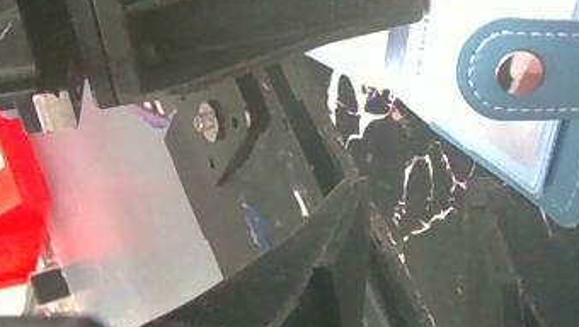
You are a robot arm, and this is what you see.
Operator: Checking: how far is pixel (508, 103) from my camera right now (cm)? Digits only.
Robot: 13.7
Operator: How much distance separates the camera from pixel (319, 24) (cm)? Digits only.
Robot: 19.0
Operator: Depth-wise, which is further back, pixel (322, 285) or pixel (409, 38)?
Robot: pixel (409, 38)
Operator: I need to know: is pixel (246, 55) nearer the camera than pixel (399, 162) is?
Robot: yes
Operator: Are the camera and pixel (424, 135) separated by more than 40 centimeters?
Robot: no
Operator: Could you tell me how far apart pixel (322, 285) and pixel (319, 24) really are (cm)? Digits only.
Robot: 10.9
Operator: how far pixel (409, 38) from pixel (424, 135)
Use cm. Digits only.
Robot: 4.3
